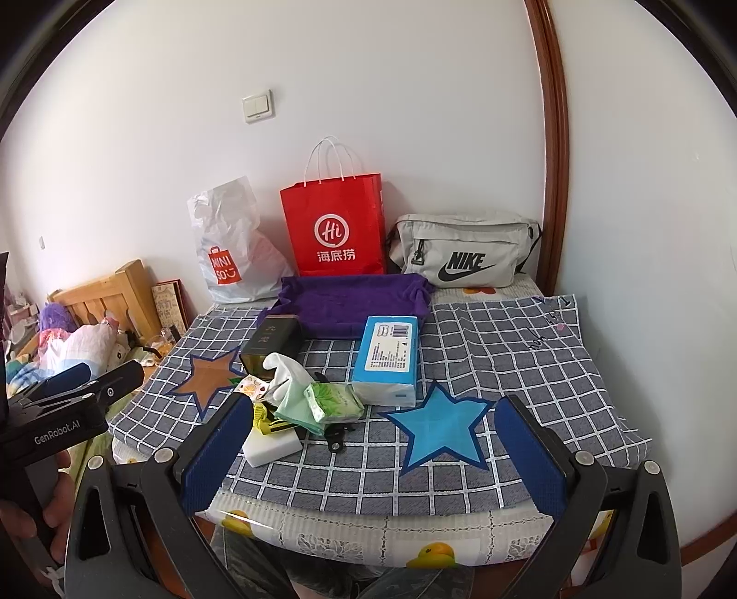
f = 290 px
- If told to leave out the wider object, which of the grey Nike pouch at 451,250 or the blue tissue pack at 385,371 would you keep?
- The blue tissue pack.
- Of the two ends of the x-interval covering the green tissue pack at 334,402 and the grey Nike pouch at 451,250, which, right or left, is set by the grey Nike pouch at 451,250?
- Right.
- A rangefinder aimed at the blue tissue pack at 385,371 accidentally measured the grey Nike pouch at 451,250 instead. Is the resulting reading for the blue tissue pack at 385,371 too low or too high?
- Too high.
- If this photo were flipped top-to-bottom, would the grey Nike pouch at 451,250 appear to the right or left of the green tissue pack at 334,402?
- Right.
- Which direction should the grey Nike pouch at 451,250 be pushed, away from the camera or toward the camera, so it ends up the same distance from the lens as the green tissue pack at 334,402?
- Toward the camera.
